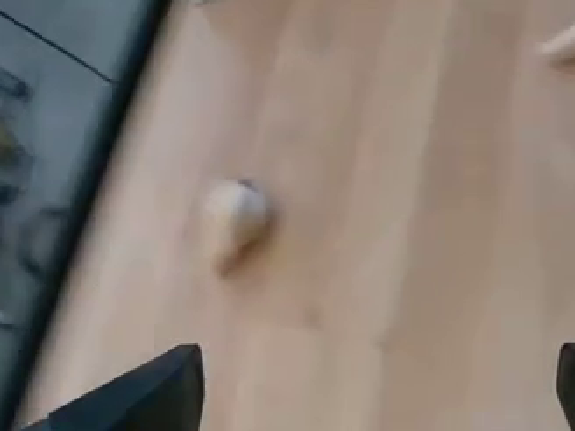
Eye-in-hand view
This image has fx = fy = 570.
How far am I from the garlic bulb @ (239, 205), measured at the fingertips, in cm?
26.4 cm
